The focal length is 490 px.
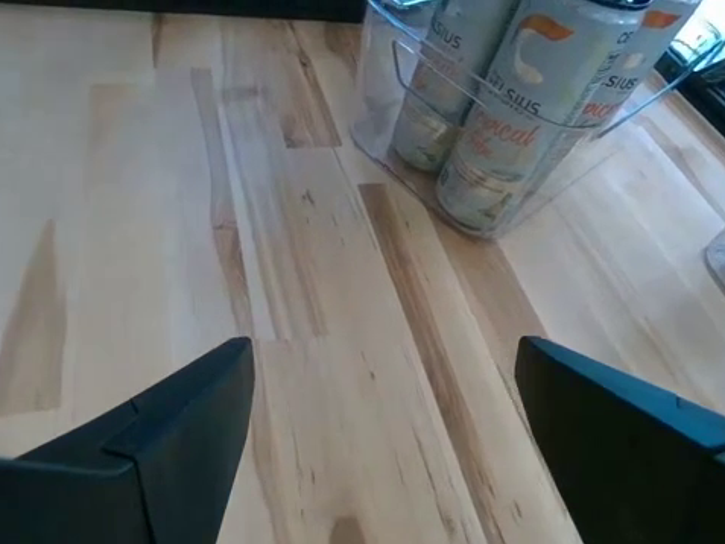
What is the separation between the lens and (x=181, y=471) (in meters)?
0.07

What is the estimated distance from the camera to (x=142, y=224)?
0.947 ft

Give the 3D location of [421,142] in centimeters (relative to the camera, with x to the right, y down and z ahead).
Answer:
(4.0, -8.9, 34.1)

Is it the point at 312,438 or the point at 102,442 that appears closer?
the point at 102,442

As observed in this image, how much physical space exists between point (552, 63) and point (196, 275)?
0.715 feet

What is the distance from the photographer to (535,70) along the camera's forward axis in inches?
9.91

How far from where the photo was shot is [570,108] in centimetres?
26.3

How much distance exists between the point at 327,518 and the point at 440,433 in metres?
0.07

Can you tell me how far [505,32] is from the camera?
27.3 centimetres

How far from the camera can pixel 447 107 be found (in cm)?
31.4

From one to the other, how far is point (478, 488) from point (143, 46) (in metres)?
0.40

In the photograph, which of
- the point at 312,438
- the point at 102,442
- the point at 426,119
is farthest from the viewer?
the point at 426,119

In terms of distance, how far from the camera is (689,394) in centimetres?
30.5

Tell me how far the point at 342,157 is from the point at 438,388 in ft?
0.60

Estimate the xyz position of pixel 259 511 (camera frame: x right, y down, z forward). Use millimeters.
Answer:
(-46, 105, 214)

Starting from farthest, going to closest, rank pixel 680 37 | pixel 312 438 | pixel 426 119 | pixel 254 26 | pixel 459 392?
pixel 680 37
pixel 254 26
pixel 426 119
pixel 459 392
pixel 312 438

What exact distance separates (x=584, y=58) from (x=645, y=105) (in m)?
0.33

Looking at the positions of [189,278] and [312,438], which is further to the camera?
[189,278]

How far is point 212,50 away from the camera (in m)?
0.41

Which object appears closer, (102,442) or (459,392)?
(102,442)

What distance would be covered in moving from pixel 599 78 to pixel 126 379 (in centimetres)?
27.9

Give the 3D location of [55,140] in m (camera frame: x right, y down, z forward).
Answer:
(-0.201, -0.086, 0.312)

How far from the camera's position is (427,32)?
0.29 metres
